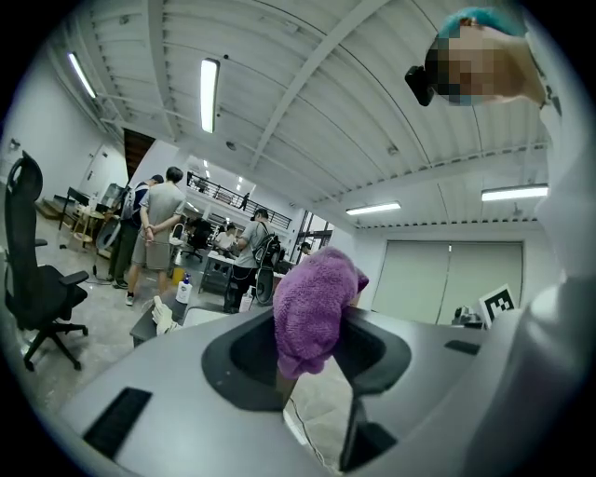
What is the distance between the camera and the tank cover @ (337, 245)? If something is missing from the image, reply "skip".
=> skip
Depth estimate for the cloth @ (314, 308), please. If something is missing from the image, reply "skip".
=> 0.07 metres
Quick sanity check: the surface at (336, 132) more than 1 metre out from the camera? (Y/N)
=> Y
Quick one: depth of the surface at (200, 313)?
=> 0.62 metres
